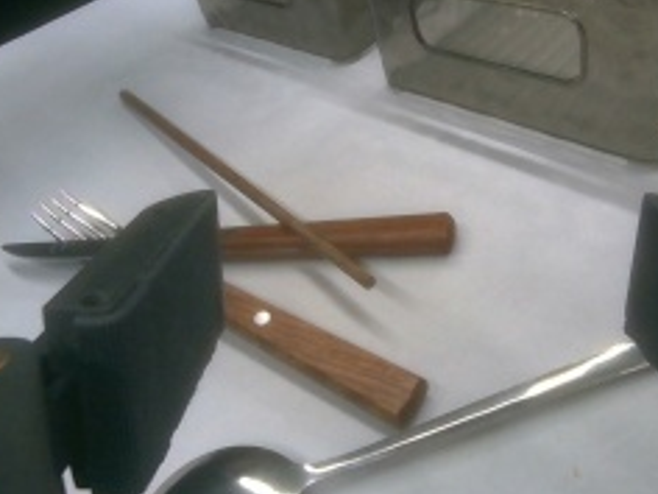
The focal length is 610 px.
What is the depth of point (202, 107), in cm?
35.2
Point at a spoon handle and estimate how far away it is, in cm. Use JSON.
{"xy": [620, 361], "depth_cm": 18.3}
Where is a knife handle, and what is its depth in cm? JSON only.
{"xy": [386, 389], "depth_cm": 18.2}
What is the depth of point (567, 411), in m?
0.176
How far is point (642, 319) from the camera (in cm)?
9.6
